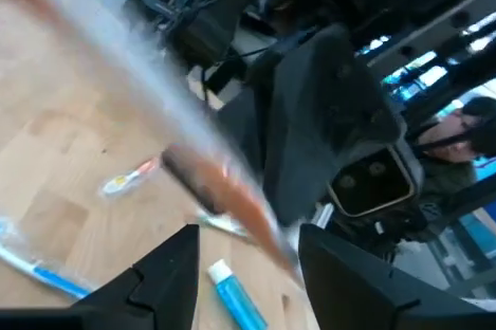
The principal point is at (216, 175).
Prompt: Measured from the gripper fingertips, where does the teal white-capped tube sit? Use mm and the camera axes x right, y up, z backward, and give x, y, z.
Response: (8, -111, -264)

